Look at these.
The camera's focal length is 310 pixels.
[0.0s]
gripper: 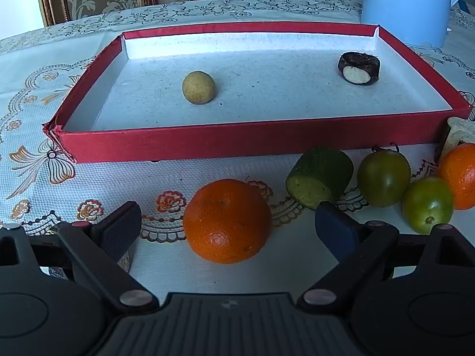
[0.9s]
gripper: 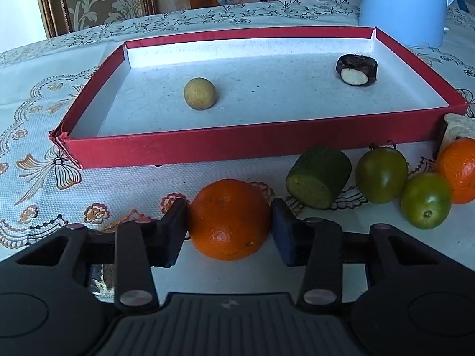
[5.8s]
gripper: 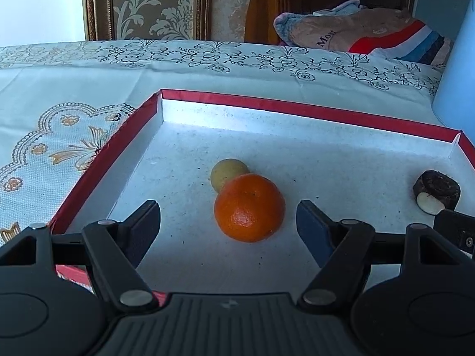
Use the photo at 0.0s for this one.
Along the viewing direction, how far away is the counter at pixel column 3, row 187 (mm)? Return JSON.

{"result_mm": 191}

